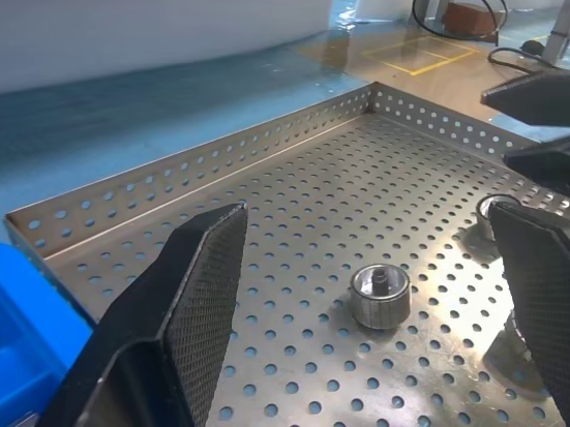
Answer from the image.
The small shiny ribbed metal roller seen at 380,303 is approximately 3.4 centimeters in width.
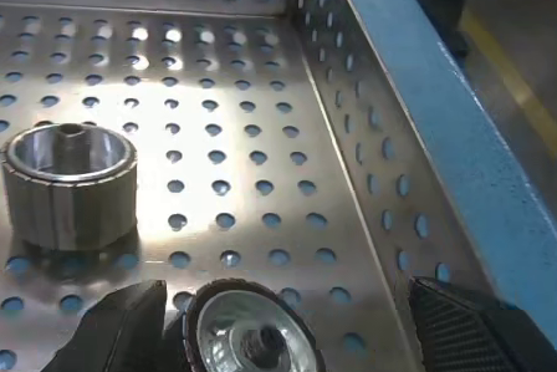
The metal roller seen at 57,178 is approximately 3.2 centimeters in width.
